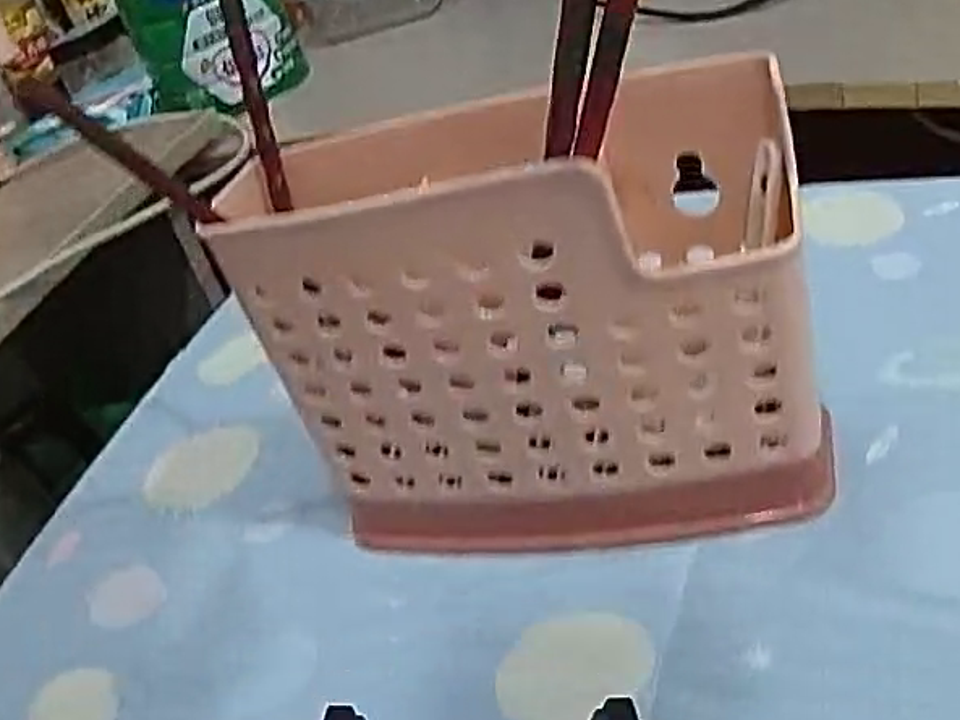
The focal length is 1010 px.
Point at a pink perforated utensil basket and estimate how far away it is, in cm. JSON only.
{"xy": [536, 393], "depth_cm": 31.9}
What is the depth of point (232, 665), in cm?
36.9
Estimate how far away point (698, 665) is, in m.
0.304
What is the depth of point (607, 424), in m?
0.323
